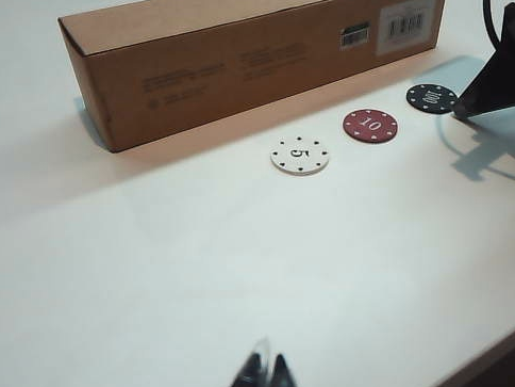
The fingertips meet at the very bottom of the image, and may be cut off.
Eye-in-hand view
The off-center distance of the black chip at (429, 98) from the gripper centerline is 0.096 m to the right.
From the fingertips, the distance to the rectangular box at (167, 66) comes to 0.244 m.
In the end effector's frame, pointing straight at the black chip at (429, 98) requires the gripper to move down.
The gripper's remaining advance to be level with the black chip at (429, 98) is 0.291 m.
